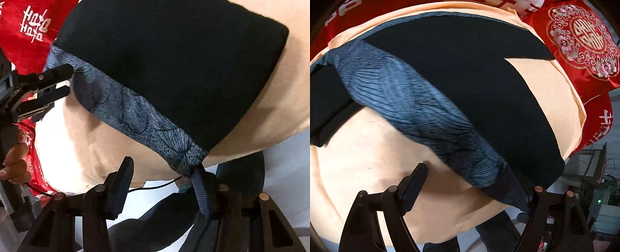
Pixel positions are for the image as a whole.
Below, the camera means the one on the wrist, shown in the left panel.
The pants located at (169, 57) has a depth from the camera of 13 cm.
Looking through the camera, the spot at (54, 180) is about 48 cm away.
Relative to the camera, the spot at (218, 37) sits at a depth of 10 cm.
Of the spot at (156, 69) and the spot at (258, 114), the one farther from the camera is the spot at (156, 69).
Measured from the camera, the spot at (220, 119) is 12 cm away.
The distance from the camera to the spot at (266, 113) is 11 cm.
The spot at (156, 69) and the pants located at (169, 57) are 2 cm apart.
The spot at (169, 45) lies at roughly 13 cm from the camera.
